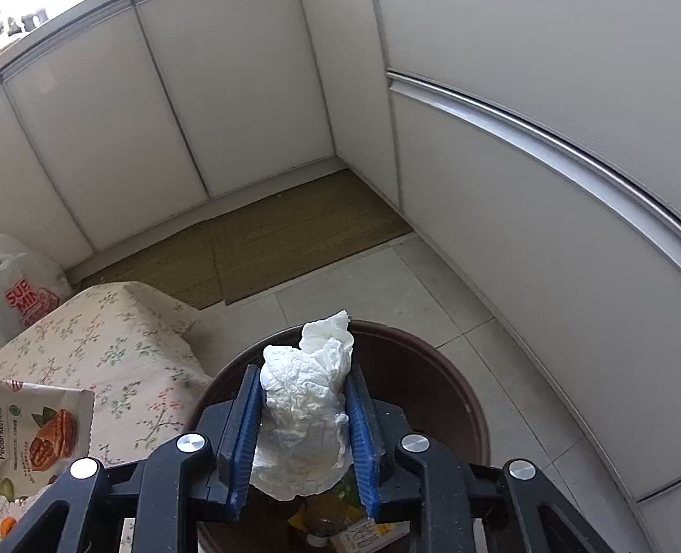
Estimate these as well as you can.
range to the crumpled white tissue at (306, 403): 9.7 cm
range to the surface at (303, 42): 79.6 cm
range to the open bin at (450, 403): 28.8 cm
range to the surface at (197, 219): 102.1 cm
